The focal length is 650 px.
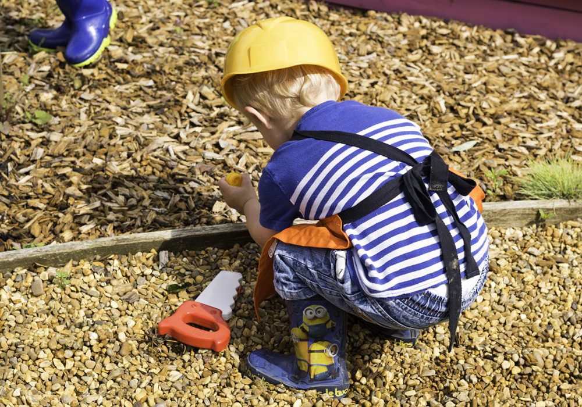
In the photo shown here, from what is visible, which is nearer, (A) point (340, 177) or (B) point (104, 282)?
(A) point (340, 177)

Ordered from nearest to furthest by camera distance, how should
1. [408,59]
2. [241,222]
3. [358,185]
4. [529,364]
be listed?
[358,185], [529,364], [241,222], [408,59]

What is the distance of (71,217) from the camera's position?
321 centimetres

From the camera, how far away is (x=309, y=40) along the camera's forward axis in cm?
232

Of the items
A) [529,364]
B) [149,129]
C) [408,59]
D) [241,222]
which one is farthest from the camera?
[408,59]

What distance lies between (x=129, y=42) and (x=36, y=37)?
0.60 m

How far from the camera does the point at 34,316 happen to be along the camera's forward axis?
2777 mm

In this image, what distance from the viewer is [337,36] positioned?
4.55 meters

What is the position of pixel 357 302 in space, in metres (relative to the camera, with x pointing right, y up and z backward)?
(0.23, -0.35, -2.25)

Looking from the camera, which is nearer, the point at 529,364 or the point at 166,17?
the point at 529,364

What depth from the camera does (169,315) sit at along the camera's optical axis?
2.82 meters

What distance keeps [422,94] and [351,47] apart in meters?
0.67

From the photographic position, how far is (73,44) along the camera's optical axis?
405 centimetres

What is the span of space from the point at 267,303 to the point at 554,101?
243 cm

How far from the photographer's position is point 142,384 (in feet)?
8.34

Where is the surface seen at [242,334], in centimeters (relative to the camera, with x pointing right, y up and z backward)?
(-21, -57, -280)

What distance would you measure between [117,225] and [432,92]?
2138mm

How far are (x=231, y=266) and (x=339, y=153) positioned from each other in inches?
43.9

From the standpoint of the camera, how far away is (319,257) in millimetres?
2287

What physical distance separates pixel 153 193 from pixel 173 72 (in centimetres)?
106

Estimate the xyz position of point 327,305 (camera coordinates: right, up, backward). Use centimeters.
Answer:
(14, -39, -244)

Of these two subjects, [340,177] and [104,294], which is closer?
[340,177]

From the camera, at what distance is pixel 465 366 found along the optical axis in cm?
264
